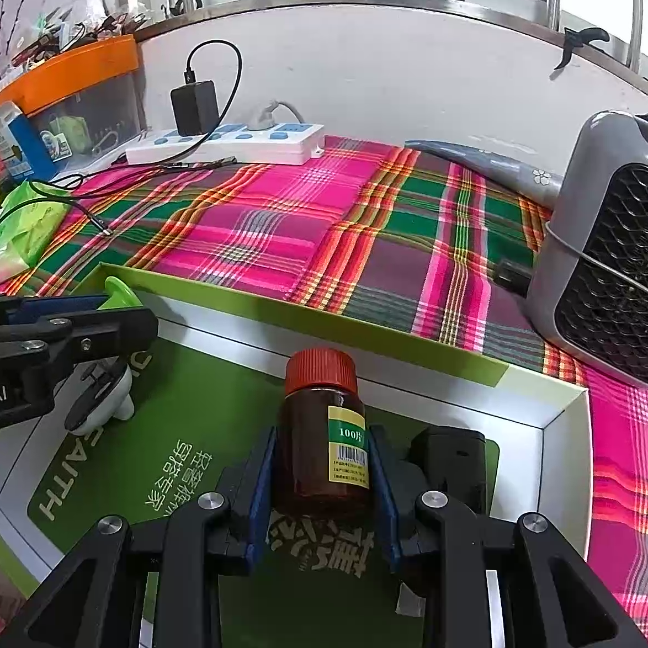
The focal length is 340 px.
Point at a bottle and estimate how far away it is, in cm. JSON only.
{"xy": [321, 459], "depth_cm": 9.2}
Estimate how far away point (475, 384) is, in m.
0.121
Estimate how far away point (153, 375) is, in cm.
14.9
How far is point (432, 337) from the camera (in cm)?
16.3
